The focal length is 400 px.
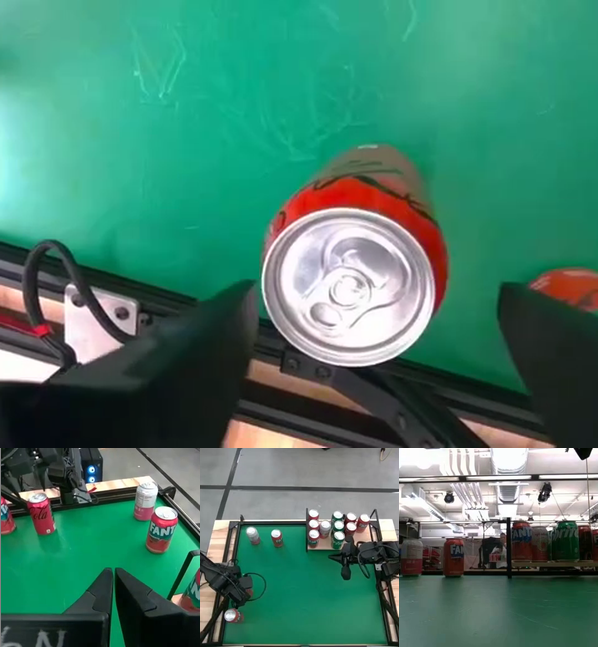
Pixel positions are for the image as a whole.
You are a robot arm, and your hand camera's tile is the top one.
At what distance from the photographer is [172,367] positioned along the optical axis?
0.064m

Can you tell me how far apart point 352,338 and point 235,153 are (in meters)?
0.155

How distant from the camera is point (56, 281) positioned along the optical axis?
273 millimetres

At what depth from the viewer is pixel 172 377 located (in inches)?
2.52

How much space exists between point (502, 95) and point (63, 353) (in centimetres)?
29.8

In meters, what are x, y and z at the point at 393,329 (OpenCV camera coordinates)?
(0.027, 0.030, 0.113)

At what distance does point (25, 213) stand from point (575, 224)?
343 millimetres

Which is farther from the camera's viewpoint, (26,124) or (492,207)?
(26,124)

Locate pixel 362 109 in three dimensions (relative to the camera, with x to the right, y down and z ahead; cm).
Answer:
(3.5, -6.3, 21.9)

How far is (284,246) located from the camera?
0.367ft

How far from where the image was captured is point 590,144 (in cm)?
20.0

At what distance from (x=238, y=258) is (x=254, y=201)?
39 mm

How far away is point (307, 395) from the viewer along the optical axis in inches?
10.44

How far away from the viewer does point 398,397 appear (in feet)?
0.727

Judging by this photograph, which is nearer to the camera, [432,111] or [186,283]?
[432,111]

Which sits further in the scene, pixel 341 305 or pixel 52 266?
pixel 52 266

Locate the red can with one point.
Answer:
(354, 254)

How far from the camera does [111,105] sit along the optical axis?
24.8 cm
